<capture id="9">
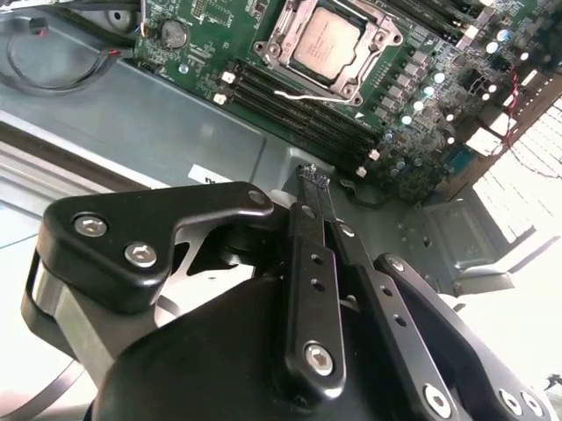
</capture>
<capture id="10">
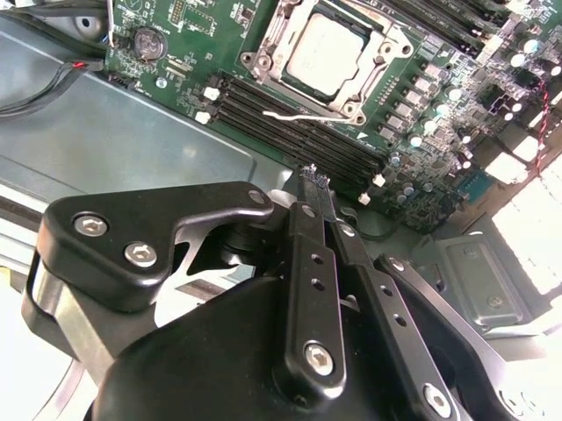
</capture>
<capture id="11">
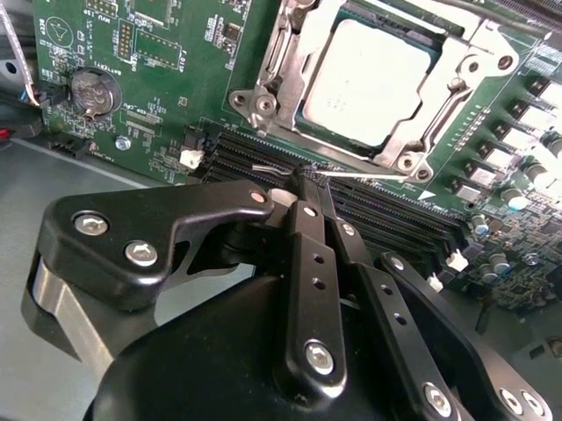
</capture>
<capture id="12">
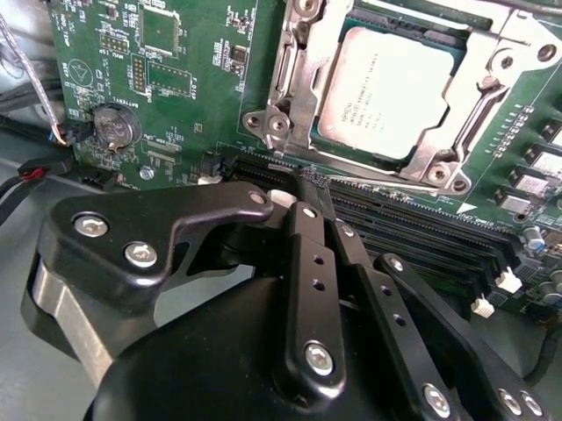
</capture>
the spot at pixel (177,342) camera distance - 63 millimeters
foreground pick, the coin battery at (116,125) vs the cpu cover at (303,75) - The cpu cover
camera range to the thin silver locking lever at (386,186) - 159 millimeters
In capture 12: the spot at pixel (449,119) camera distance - 130 millimeters
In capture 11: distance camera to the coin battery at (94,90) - 162 millimeters
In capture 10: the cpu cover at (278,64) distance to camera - 242 millimeters
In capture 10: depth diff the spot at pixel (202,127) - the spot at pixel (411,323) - 196 millimeters
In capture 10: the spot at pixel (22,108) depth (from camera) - 197 millimeters
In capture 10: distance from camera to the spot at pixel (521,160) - 240 millimeters
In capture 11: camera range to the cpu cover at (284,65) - 142 millimeters
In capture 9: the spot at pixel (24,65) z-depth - 232 millimeters
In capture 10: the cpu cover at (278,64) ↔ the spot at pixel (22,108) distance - 160 millimeters
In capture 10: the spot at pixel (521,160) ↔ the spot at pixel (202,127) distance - 236 millimeters
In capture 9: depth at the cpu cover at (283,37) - 275 millimeters
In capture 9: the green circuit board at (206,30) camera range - 284 millimeters
